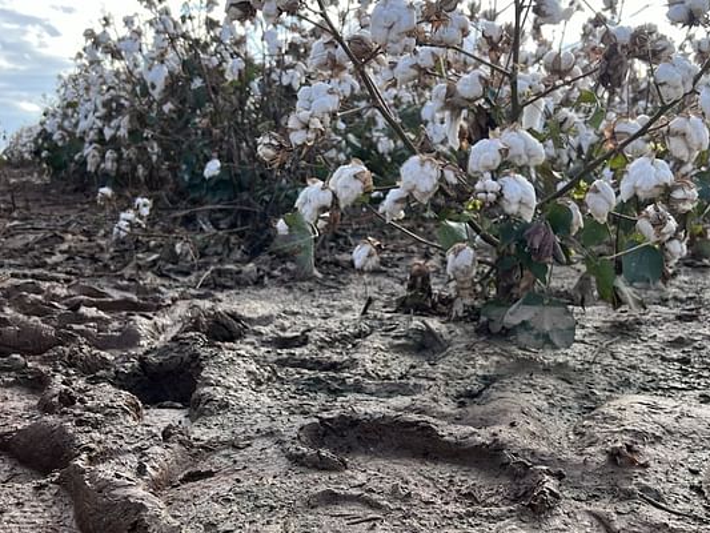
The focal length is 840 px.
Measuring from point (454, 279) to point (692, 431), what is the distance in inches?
25.2

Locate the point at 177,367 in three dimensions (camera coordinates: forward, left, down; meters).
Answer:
(2.02, 0.42, 0.24)

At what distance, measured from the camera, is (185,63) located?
434 cm

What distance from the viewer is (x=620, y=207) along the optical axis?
2.28 m

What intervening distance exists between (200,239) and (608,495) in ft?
8.26

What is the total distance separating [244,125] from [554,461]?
9.75ft

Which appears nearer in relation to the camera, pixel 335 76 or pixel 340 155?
pixel 335 76

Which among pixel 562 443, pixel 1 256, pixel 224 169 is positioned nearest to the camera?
pixel 562 443

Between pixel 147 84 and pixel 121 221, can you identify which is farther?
pixel 147 84

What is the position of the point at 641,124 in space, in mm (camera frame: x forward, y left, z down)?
(2124, -729, -361)

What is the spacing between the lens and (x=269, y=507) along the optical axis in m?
1.33

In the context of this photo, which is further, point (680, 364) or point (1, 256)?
point (1, 256)

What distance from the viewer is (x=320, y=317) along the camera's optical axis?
2587 millimetres

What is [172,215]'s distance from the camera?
382 centimetres

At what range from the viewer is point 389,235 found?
158 inches

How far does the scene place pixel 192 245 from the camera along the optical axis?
3.42m

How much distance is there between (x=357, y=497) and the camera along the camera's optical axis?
1.35 metres

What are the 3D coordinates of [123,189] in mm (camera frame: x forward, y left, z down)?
(5189, 1412, -467)

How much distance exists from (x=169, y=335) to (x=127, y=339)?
0.57 feet

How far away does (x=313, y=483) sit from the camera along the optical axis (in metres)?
1.39

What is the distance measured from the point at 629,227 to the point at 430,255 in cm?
136

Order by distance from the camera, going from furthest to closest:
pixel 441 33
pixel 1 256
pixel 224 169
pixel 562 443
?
pixel 224 169
pixel 1 256
pixel 441 33
pixel 562 443

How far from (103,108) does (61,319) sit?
3.50 metres
